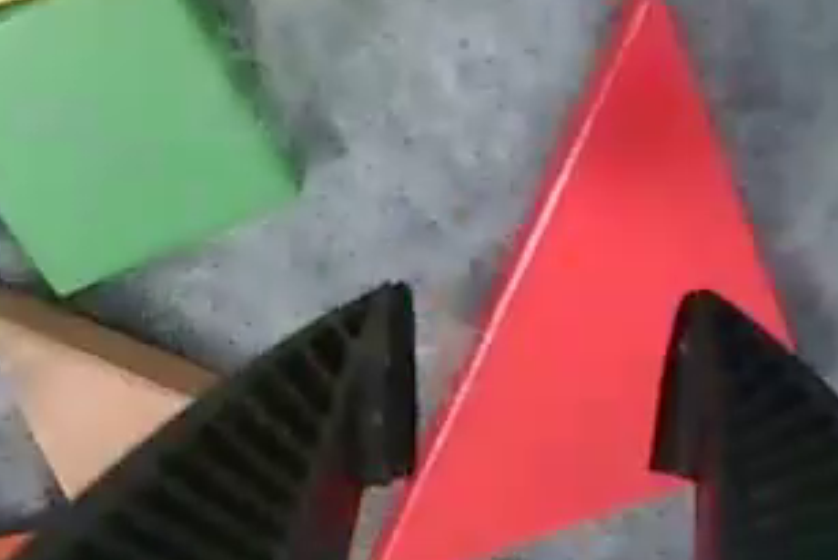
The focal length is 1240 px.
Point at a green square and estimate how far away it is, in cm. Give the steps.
Location: (94, 107)
Endpoints: (34, 0), (160, 251)
Size in pixels = sqrt((160 - 34)^2 + (251 - 0)^2) = 281 px
True size ≈ 3.5 cm
Depth = focal length * true size / size in pixels = 1240 * 3.5 / 281 = 15.4 cm
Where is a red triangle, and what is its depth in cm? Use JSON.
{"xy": [536, 449], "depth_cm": 17.0}
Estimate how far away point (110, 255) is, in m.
0.158
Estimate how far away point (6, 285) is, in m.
0.168
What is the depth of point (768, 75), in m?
0.153
